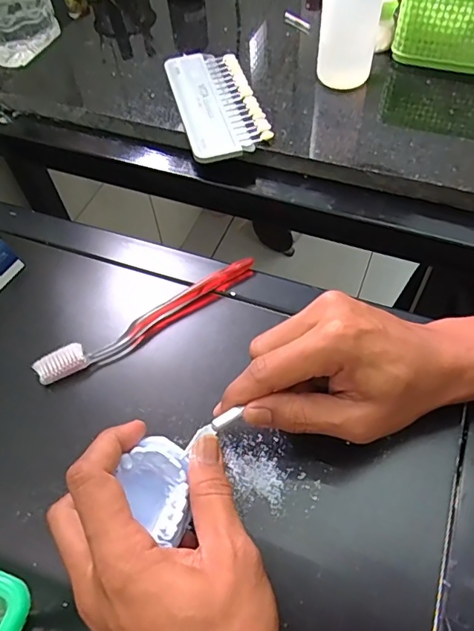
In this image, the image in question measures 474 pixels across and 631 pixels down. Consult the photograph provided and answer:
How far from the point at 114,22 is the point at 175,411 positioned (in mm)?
602

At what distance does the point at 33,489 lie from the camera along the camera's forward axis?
0.425m

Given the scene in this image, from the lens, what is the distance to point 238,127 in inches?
16.25

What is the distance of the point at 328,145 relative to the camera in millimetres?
397

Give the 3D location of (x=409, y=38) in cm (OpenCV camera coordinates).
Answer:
(15.7, -25.2, 43.8)

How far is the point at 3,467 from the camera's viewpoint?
0.415 metres

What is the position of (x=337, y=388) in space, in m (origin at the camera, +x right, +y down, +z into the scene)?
(0.061, 0.044, 0.294)

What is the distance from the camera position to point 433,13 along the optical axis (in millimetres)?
415

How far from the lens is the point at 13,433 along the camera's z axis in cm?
41.9

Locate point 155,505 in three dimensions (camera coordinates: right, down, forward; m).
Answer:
(-0.046, 0.108, 0.276)

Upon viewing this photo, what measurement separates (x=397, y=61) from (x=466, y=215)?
190mm

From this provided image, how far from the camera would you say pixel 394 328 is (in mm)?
297

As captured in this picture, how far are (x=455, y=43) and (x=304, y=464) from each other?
0.387 metres

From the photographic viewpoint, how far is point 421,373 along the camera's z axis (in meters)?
0.283

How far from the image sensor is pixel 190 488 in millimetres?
263

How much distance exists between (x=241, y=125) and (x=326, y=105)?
79mm

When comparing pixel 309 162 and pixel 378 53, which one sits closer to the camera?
pixel 309 162

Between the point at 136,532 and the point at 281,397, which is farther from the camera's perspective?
the point at 281,397

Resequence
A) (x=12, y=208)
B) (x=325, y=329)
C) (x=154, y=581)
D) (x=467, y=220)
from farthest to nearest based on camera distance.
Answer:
(x=12, y=208) → (x=467, y=220) → (x=325, y=329) → (x=154, y=581)

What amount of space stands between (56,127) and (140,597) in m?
0.406

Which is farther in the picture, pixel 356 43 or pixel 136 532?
pixel 356 43

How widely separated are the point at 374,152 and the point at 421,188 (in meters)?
0.049

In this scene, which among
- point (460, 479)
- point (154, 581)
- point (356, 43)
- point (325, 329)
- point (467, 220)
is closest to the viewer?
point (154, 581)
